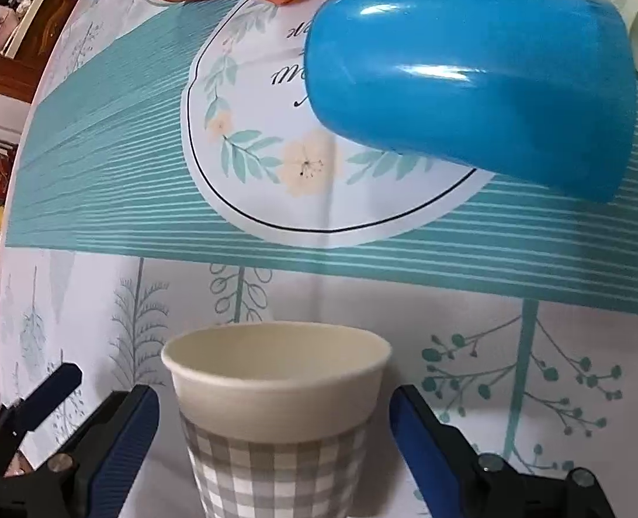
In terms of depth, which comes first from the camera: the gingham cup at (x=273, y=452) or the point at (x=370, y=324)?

The gingham cup at (x=273, y=452) is nearer the lens.

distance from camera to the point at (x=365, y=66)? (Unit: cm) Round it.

I'd say 10 centimetres.

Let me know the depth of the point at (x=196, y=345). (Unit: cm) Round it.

The point at (x=196, y=345) sits about 11 centimetres away.

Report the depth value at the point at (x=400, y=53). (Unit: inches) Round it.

4 inches.

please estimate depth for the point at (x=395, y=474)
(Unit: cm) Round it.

The camera is 12 centimetres from the point at (x=395, y=474).

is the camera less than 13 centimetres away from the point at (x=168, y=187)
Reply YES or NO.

NO

